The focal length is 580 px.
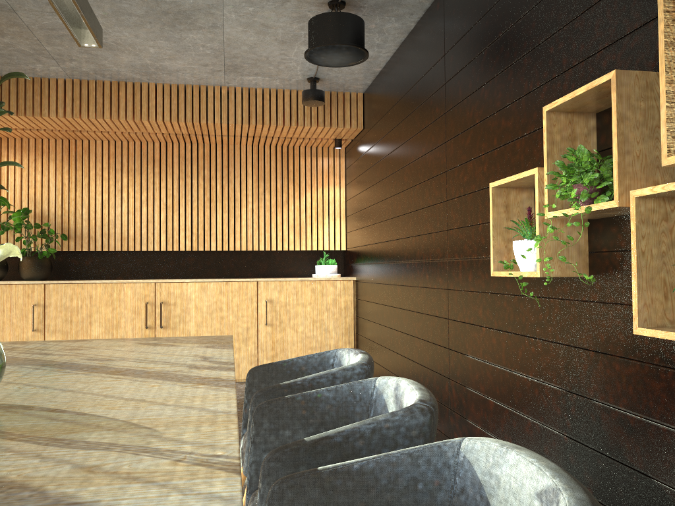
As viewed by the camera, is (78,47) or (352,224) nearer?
(78,47)

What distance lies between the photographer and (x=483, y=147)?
3727 millimetres

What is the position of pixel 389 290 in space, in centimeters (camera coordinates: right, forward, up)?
(53, 591, -38)

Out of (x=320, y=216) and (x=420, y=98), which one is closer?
(x=420, y=98)

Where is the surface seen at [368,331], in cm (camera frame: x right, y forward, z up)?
(36, 680, -91)

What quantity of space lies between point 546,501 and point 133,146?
7370mm

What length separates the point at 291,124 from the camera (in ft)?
22.7

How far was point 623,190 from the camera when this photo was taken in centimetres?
207

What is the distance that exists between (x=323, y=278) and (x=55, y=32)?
3.93 m

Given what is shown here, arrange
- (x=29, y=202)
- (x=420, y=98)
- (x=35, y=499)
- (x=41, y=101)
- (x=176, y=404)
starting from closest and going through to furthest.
(x=35, y=499), (x=176, y=404), (x=420, y=98), (x=41, y=101), (x=29, y=202)

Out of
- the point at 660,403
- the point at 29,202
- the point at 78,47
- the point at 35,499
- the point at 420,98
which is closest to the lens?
the point at 35,499

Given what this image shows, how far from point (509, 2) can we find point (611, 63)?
44.1 inches

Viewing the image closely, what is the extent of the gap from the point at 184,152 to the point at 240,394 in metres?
3.34

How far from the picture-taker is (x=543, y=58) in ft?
9.89

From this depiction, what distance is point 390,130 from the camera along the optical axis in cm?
587

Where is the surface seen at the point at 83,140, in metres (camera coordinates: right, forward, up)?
(-3.25, 7.49, 1.45)

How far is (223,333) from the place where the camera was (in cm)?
716

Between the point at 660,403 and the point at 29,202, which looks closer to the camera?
the point at 660,403

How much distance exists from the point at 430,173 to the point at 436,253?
2.14ft

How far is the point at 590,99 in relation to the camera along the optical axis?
7.75 ft

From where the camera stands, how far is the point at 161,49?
5.60 m

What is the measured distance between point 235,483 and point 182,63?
5518 mm

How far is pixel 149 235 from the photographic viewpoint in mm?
7615
